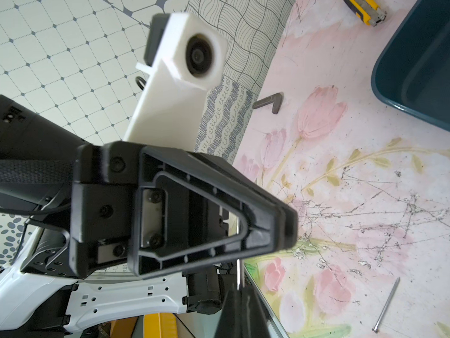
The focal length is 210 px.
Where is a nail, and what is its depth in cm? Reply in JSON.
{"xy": [375, 329], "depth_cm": 27.7}
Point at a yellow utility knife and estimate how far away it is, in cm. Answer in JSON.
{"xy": [370, 13], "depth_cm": 35.9}
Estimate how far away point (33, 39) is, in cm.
41.9
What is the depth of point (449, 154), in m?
0.253
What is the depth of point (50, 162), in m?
0.139
